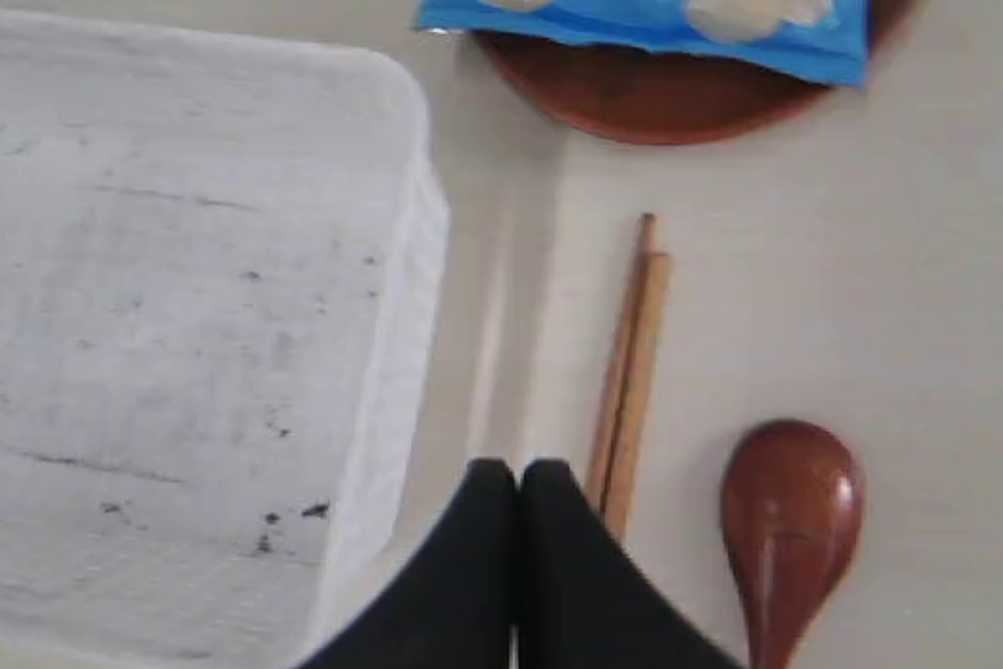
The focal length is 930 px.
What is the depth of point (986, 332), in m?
0.272
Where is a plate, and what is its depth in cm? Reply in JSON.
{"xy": [626, 95], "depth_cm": 28.9}
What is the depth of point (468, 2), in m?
0.282
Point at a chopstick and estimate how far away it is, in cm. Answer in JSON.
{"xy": [634, 351], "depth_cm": 28.5}
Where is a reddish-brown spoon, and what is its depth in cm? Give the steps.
Location: (792, 481)
Opposite edges: (792, 421), (792, 652)
Size in pixels = 652 - 421 = 231 px
True size ≈ 6.5 cm
Distance = focal length × true size / size in pixels = 930 × 6.5 / 231 = 26.2 cm
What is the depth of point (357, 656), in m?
0.071
